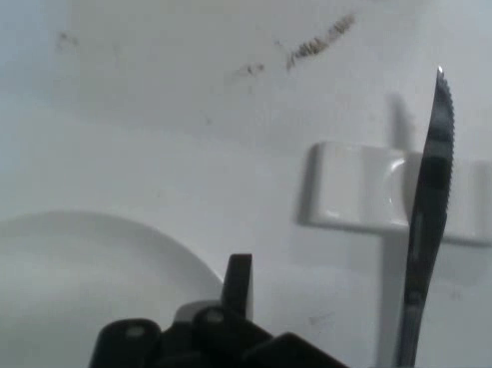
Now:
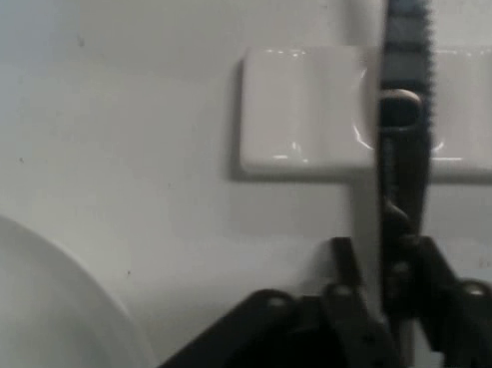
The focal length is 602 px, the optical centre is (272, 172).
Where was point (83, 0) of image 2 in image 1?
[215, 94]
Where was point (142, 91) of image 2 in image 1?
[248, 159]
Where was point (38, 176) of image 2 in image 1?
[172, 209]
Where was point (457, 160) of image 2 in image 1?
[450, 229]
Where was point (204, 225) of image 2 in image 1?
[280, 254]
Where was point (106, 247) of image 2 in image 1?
[213, 263]
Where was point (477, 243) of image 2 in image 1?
[454, 283]
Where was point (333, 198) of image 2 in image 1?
[371, 245]
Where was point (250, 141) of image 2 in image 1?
[322, 203]
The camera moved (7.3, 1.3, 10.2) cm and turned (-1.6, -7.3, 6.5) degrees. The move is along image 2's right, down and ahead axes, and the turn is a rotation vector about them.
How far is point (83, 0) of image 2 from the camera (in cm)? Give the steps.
In image 1: (215, 94)
Lens distortion: small
With the camera's turn undone = (215, 94) rotated by (1.6, 7.3, -6.5) degrees = (282, 80)
Shift in x = 282 - 83 = 199 px
Pixels from centre = 282 - 272 = 10 px
Depth = (focal length * move right - pixels from centre * move ahead) / shift = (602 * 7.3 - 10 * 10.2) / 199 = (4394.6 - 102) / 199 = 4292.6 / 199 = 21.6 cm
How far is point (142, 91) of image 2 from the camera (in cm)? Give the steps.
In image 1: (248, 159)
Lens distortion: small
With the camera's turn undone = (248, 159) rotated by (1.6, 7.3, -6.5) degrees = (322, 141)
Shift in x = 322 - 142 = 180 px
Pixels from centre = 322 - 272 = 50 px
Depth = (focal length * move right - pixels from centre * move ahead) / shift = (602 * 7.3 - 50 * 10.2) / 180 = (4394.6 - 510) / 180 = 3884.6 / 180 = 21.6 cm
